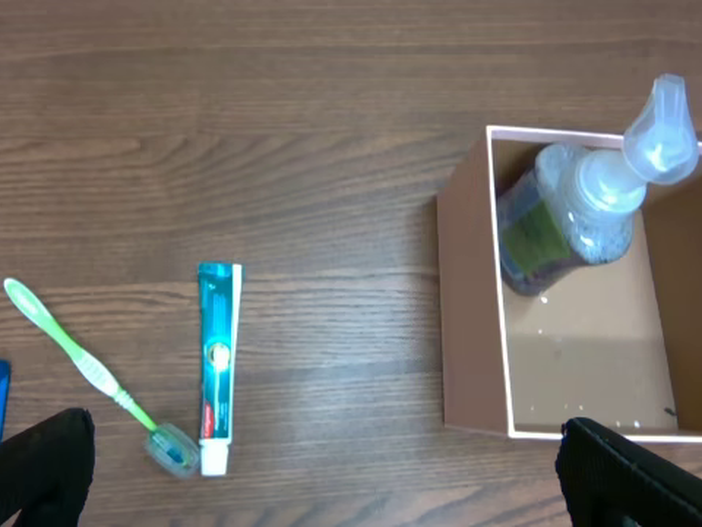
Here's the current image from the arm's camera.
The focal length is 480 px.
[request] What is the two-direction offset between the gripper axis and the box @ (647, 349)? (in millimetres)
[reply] Right by 253mm; down by 153mm.
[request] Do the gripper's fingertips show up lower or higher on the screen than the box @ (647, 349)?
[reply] Lower.
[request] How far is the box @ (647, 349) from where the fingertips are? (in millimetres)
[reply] 379mm.
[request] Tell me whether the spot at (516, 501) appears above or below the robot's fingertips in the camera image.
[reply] Below.
